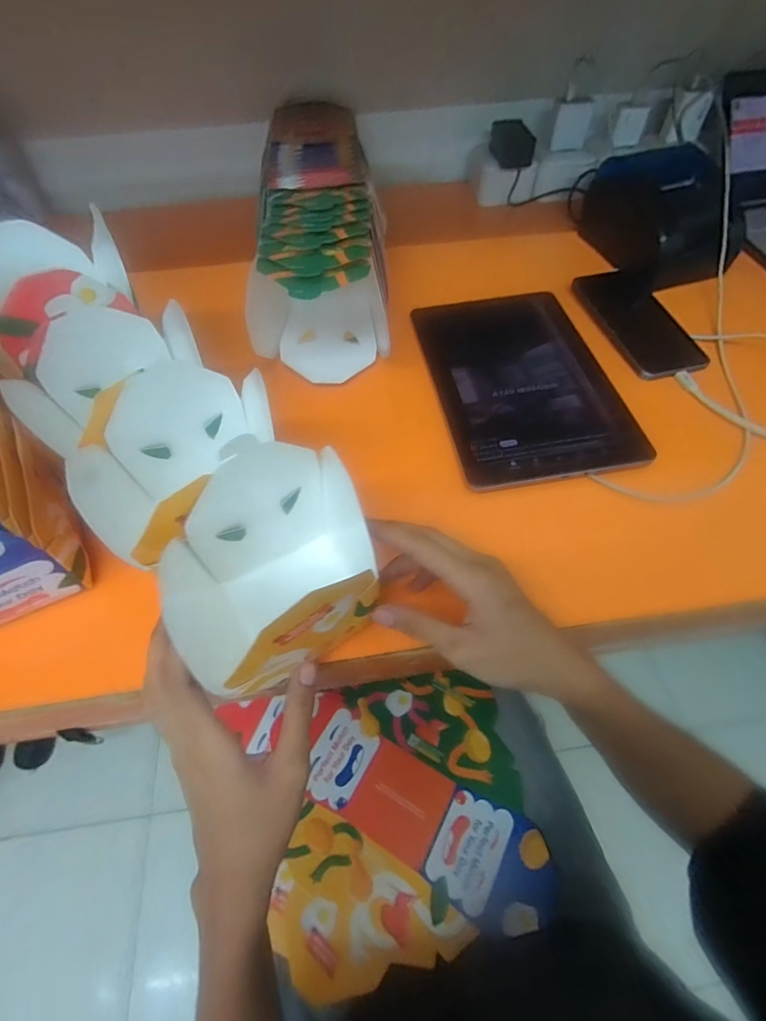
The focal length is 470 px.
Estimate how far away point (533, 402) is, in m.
0.456
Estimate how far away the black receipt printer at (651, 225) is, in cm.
54.6
